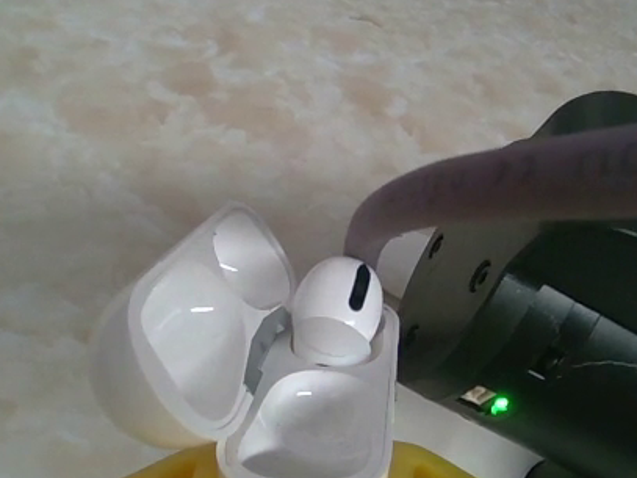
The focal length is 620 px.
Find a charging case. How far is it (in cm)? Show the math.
Pixel: (197, 364)
Edges: (137, 281), (388, 467)
Apparent size = sqrt((388 - 137)**2 + (467 - 281)**2) = 312 px
Actual size ~ 3.7 cm
Distance = focal length * actual size / apparent size = 620 * 3.7 / 312 = 7.4 cm
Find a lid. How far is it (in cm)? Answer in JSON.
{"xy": [172, 339], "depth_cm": 7.5}
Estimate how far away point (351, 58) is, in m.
0.486
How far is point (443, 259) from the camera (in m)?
0.139
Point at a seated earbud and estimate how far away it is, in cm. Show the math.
Pixel: (335, 309)
Edges: (291, 311), (381, 311)
Apparent size = 381 - 291 = 90 px
Actual size ~ 1.5 cm
Distance = focal length * actual size / apparent size = 620 * 1.5 / 90 = 10.3 cm
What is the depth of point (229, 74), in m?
0.445
